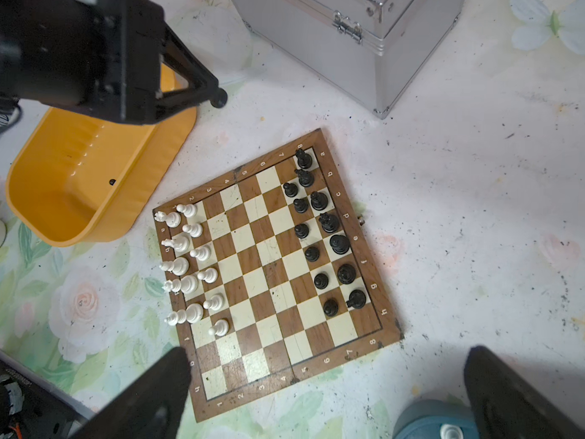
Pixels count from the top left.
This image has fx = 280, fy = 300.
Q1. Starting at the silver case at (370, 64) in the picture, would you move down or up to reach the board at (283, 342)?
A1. down

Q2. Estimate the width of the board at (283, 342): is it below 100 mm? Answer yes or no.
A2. No

